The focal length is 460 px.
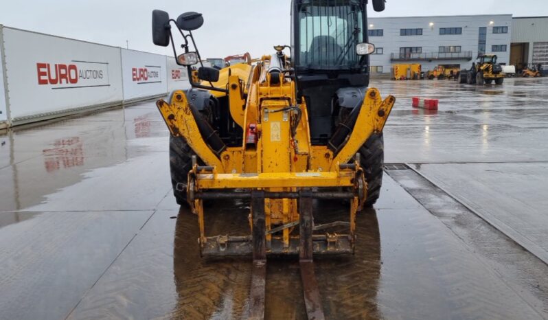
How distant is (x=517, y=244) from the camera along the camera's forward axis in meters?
4.67

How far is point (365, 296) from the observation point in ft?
11.9

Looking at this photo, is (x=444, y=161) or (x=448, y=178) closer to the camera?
(x=448, y=178)

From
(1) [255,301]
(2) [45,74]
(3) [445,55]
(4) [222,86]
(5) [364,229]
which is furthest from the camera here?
(3) [445,55]

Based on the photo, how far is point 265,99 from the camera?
4.61 meters

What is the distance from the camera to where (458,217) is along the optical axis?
550 centimetres

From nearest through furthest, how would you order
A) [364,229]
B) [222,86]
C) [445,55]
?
[364,229] → [222,86] → [445,55]

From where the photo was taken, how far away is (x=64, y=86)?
17.3m

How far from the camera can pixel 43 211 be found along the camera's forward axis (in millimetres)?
5867

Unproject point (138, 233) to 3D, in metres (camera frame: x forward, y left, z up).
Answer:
(5.06, 1.49, -0.80)

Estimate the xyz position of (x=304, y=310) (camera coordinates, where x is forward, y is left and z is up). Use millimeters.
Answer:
(3396, -225, -1108)

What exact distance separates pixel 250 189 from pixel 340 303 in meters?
1.17

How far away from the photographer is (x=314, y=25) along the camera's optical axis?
234 inches

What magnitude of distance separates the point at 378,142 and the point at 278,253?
203 centimetres

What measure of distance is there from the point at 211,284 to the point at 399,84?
44019mm

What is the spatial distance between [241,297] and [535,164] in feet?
22.9

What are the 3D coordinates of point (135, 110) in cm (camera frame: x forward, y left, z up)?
(2130, 638, 229)

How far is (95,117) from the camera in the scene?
58.1ft

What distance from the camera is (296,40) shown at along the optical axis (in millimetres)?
5922

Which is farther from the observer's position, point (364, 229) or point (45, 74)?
point (45, 74)

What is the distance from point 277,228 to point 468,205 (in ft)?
10.4

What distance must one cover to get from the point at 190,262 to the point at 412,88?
1445 inches

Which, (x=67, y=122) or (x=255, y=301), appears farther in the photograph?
(x=67, y=122)
